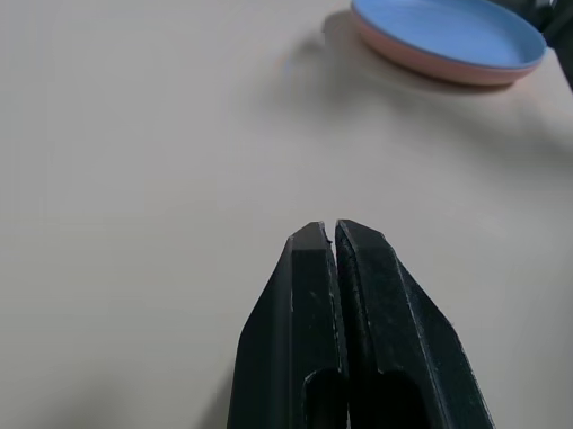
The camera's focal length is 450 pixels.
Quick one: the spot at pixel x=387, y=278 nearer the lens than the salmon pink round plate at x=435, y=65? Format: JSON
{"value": true}
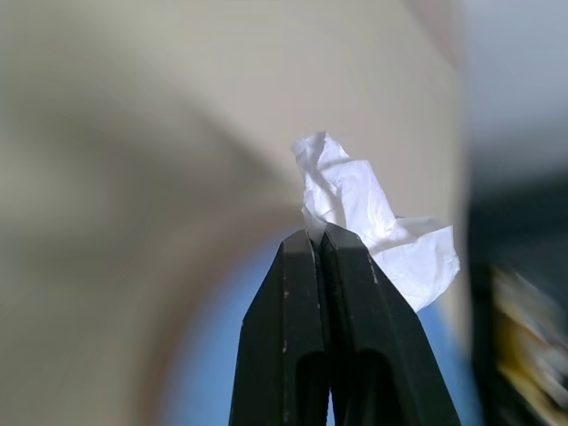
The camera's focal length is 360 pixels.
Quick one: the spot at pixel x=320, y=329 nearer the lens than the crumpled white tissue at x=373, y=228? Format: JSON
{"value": true}
